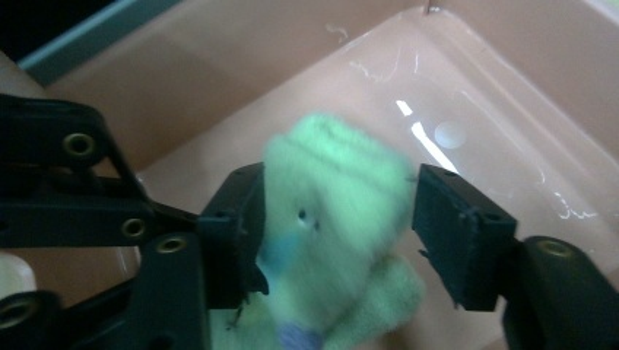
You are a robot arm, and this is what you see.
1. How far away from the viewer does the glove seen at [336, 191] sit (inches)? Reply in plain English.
The glove seen at [336, 191] sits about 4.6 inches away.
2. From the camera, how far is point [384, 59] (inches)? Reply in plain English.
It's roughly 7.5 inches from the lens.
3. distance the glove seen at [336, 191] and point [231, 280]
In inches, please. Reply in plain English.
Roughly 2.2 inches.
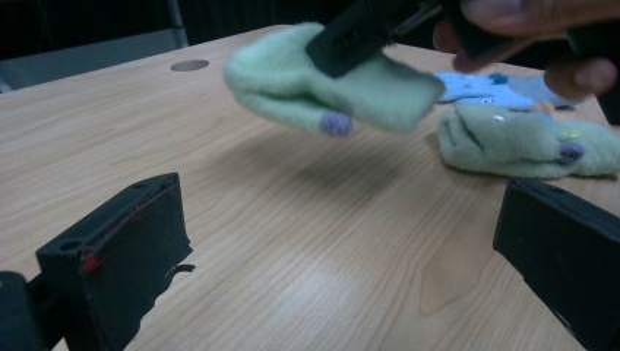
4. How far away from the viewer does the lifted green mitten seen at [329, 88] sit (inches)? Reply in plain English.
The lifted green mitten seen at [329, 88] sits about 6.5 inches away.
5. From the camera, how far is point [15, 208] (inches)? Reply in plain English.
It's roughly 7.7 inches from the lens.
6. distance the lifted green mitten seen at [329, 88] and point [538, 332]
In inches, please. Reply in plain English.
Roughly 5.6 inches.
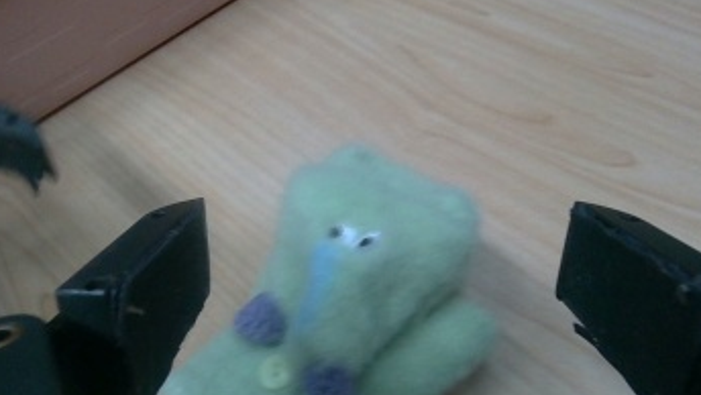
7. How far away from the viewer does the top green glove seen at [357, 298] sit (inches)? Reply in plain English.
The top green glove seen at [357, 298] sits about 4.9 inches away.
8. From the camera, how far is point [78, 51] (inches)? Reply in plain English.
It's roughly 9.5 inches from the lens.
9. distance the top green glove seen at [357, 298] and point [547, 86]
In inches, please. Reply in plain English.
Roughly 7.1 inches.
